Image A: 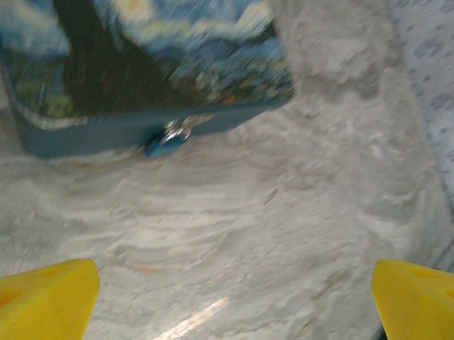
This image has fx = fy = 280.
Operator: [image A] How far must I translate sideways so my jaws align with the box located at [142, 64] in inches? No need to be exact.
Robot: 2 to the left
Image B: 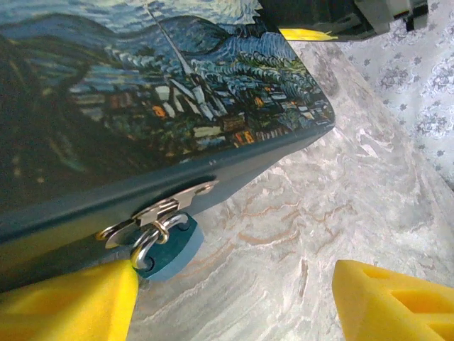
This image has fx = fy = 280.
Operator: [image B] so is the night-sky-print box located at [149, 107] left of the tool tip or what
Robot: Yep
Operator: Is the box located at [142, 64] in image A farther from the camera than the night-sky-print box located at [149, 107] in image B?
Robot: Yep
